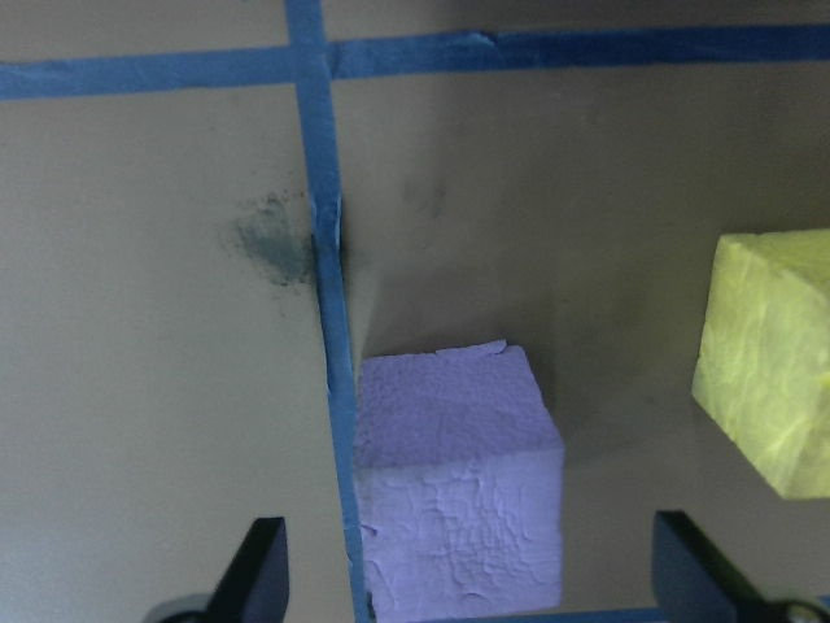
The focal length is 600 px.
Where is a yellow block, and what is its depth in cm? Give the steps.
Position in the image: (773, 358)
Endpoints: (760, 234), (760, 475)
Size in the image = 475 - 234 = 241 px
Real size: about 7.5 cm
Distance from the camera = focal length * real size / size in the image = 600 * 7.5 / 241 = 18.7 cm
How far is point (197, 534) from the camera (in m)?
0.24
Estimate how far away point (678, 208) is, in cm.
19.3
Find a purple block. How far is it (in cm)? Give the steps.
Position in the image: (455, 479)
Endpoints: (357, 490), (562, 472)
Size in the image = sqrt((562 - 357)^2 + (490 - 472)^2) = 206 px
Real size: about 5.5 cm
Distance from the camera = focal length * real size / size in the image = 600 * 5.5 / 206 = 16.0 cm
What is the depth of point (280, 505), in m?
0.24
